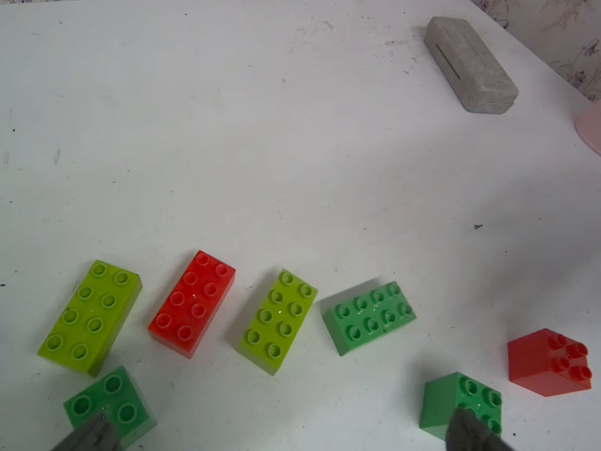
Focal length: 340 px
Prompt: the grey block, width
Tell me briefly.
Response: Close to 71 mm.

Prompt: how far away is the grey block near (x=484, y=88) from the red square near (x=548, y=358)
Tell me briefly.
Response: 322 mm or so.

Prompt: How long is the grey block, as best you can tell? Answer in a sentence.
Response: It's about 171 mm long.

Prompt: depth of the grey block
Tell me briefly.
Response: About 428 mm from the camera.

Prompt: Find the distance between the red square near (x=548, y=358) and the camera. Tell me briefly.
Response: Roughly 246 mm.

